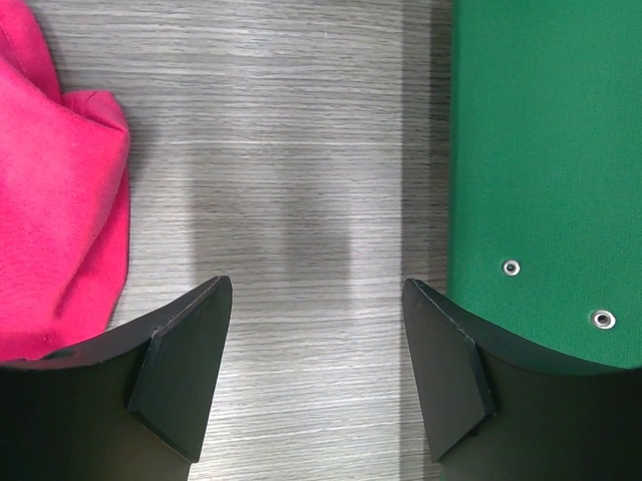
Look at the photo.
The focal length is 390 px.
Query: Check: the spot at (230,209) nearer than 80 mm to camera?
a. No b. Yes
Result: a
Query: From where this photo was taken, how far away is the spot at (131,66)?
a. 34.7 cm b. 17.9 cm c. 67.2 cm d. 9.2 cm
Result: b
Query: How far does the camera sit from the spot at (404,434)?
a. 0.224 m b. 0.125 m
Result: a
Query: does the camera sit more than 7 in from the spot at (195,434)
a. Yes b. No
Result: b
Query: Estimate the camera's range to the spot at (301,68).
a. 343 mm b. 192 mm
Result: b
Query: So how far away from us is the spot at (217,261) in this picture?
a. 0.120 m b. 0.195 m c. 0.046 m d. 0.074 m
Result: b
